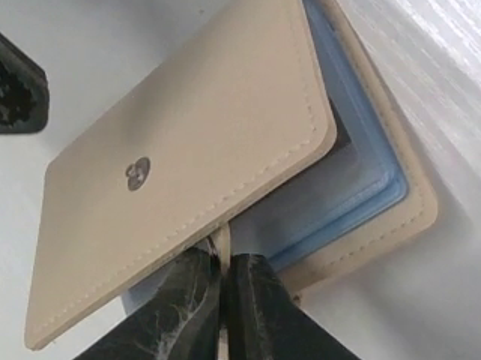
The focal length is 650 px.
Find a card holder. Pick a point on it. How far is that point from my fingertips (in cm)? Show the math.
Where the fingertips would meet: at (224, 268), depth ≈ 14.9 cm
Card holder: at (215, 140), depth ≈ 14.5 cm
Ahead = object depth − fingertip depth = 14.5 − 14.9 = -0.4 cm
Right of the fingertips ≈ -0.2 cm
Down from the fingertips ≈ -2.9 cm
Straight-line distance = √(ahead² + right² + down²) = √((-0.4)² + (-0.2)² + (-2.9)²) = 2.9 cm
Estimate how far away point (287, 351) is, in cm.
8.8
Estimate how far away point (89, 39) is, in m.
0.218
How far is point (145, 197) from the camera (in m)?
0.155
